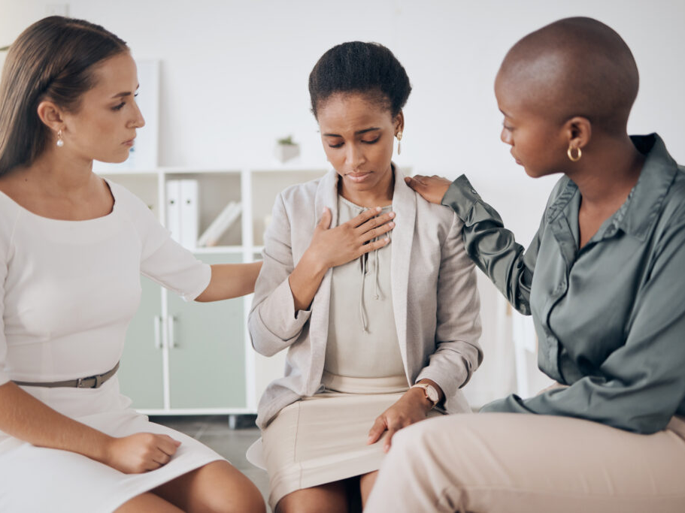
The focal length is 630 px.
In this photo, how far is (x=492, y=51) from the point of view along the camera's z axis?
3521 mm

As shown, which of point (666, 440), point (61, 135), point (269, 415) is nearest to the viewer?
point (666, 440)

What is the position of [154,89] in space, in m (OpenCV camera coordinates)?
(-1.07, -0.95, 3.53)

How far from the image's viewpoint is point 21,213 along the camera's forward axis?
44.8 inches

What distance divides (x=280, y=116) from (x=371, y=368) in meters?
2.47

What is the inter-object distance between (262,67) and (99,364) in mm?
2674

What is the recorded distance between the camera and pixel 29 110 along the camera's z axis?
116 centimetres

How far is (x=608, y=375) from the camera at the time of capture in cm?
99

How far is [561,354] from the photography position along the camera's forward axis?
109 cm

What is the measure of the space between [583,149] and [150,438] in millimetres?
918

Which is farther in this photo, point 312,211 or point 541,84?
point 312,211

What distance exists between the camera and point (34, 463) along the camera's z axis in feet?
3.48

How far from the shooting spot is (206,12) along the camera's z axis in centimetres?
356

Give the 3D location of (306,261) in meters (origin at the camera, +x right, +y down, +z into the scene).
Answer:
(-0.08, 0.01, 1.35)

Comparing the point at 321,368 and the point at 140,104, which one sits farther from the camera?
the point at 140,104

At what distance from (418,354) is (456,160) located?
2.37 metres

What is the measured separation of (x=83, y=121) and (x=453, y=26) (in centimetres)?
278

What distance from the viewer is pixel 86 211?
1258 millimetres

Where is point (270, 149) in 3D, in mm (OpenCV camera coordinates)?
(-416, -619, 3597)

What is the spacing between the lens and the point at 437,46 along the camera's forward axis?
353 centimetres

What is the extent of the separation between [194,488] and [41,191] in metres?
0.64

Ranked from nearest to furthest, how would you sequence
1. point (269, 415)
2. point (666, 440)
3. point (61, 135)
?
1. point (666, 440)
2. point (61, 135)
3. point (269, 415)
